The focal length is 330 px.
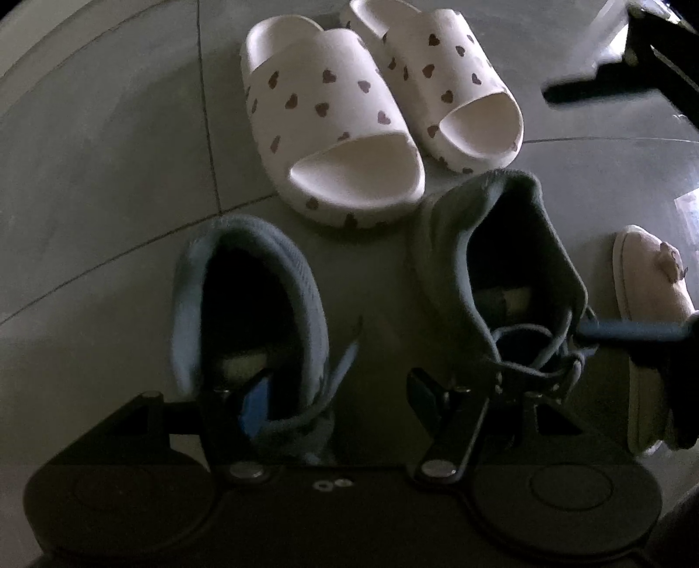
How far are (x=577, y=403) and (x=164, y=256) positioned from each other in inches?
15.01

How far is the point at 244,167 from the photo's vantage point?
24.1 centimetres

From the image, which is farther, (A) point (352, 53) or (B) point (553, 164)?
(B) point (553, 164)

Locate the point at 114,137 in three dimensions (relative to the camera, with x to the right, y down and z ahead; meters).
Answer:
(-0.250, -0.167, 0.241)

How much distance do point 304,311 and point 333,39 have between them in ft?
0.582

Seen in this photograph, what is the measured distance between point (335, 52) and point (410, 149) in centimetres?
8.5

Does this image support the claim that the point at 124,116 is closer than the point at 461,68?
No

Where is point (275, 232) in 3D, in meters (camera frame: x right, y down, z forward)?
(-0.038, -0.032, 0.158)

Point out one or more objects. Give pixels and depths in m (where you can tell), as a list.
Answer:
- grey tiled floor (109, 175): 0.237 m
- pink slipper (651, 315)

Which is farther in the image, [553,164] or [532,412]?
[553,164]

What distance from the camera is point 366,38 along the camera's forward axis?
0.238 m

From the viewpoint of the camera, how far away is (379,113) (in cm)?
17.5

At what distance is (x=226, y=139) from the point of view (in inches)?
9.57

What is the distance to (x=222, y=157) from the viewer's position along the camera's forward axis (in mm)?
241

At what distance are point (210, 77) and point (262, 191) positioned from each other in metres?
0.158

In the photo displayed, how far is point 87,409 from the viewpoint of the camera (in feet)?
0.704

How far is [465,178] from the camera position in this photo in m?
0.242

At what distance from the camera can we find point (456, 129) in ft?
0.710
